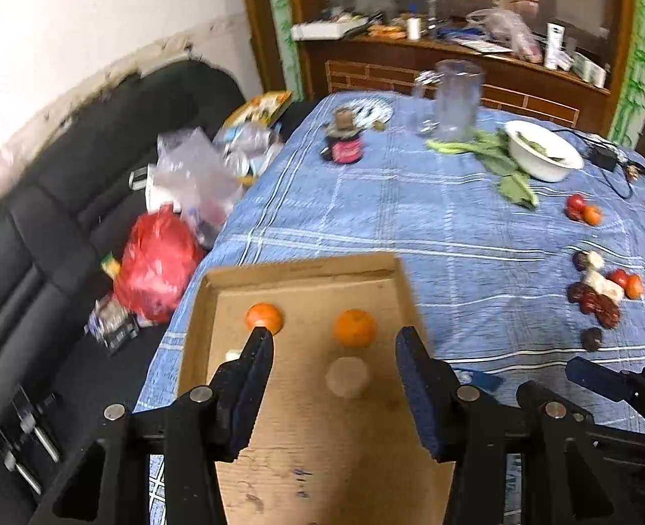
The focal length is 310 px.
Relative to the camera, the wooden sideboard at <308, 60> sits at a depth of 1.098 m.
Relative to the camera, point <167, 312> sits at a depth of 0.670 m.
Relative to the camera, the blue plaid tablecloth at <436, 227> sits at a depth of 0.365 m.
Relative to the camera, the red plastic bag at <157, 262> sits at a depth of 0.621 m.
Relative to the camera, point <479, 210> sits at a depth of 0.364 m.
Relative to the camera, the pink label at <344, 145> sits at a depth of 0.450 m.
